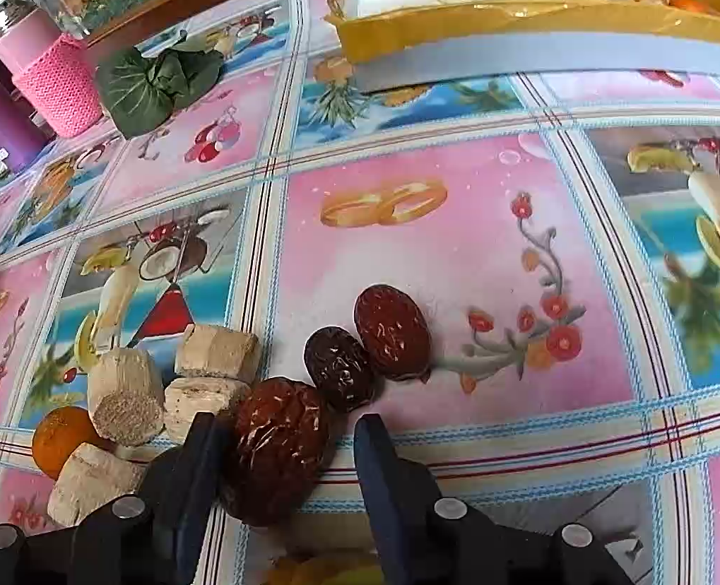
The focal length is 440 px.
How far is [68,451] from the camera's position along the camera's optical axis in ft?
0.407

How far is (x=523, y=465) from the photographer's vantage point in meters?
0.111

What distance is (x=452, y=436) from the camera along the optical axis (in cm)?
12.2

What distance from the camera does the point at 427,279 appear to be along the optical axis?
0.155 metres

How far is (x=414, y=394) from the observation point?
13.2 cm

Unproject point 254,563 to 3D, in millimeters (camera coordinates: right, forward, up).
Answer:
(-29, 111, -83)

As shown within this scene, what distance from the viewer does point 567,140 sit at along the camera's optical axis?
17.6 centimetres

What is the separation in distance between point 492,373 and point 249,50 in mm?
346

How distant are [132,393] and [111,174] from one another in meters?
0.221

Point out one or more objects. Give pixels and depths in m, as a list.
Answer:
- yellow box (545, 30): 0.184 m

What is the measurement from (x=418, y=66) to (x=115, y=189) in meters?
0.213

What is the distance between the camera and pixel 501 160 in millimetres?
178

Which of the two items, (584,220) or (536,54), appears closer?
(584,220)

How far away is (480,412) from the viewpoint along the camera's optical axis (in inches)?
4.86

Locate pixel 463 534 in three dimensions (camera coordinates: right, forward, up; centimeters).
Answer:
(2.1, 7.0, -4.4)

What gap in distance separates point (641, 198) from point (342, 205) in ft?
0.429

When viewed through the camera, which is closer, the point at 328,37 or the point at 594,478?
the point at 594,478

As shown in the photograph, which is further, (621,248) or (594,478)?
(621,248)
